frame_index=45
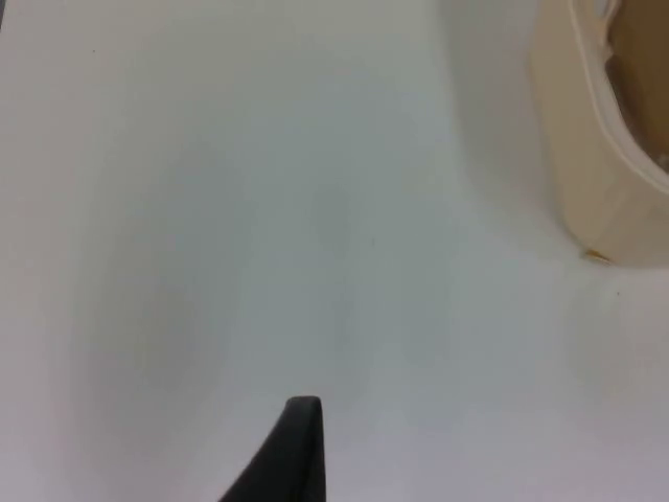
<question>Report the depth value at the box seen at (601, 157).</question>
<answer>0.354 m</answer>
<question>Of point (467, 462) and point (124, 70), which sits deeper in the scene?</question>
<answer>point (124, 70)</answer>
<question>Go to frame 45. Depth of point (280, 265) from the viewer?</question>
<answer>0.440 m</answer>
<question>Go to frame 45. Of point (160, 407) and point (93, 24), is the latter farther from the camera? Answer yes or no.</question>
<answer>yes</answer>
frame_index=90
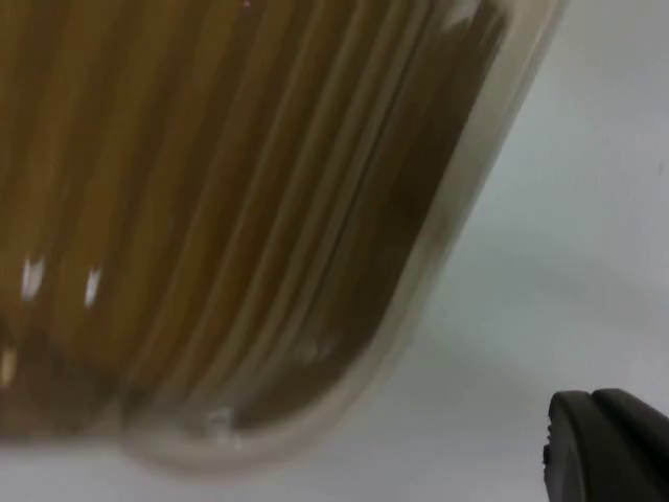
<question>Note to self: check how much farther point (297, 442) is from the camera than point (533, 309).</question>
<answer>0.045 m</answer>
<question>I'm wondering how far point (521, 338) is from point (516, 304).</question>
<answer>0.014 m</answer>
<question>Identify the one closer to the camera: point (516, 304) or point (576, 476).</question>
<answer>point (576, 476)</answer>
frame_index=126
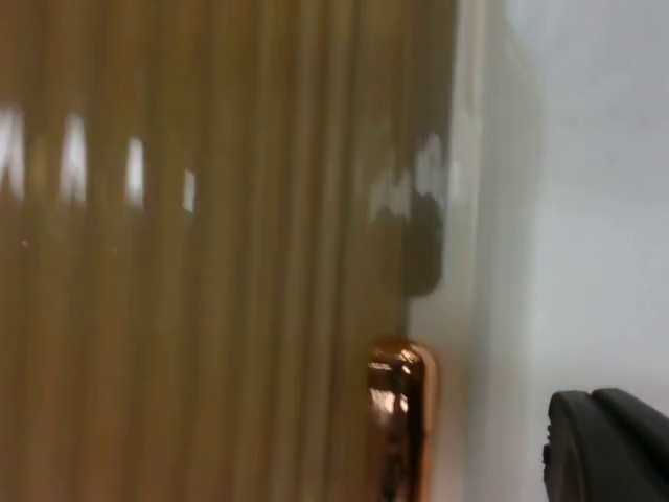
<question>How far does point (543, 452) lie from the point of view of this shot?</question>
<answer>0.252 m</answer>
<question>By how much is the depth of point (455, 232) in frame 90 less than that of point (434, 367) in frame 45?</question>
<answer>0.128 m</answer>
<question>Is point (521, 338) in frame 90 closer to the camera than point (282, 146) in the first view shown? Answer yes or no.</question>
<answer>yes</answer>
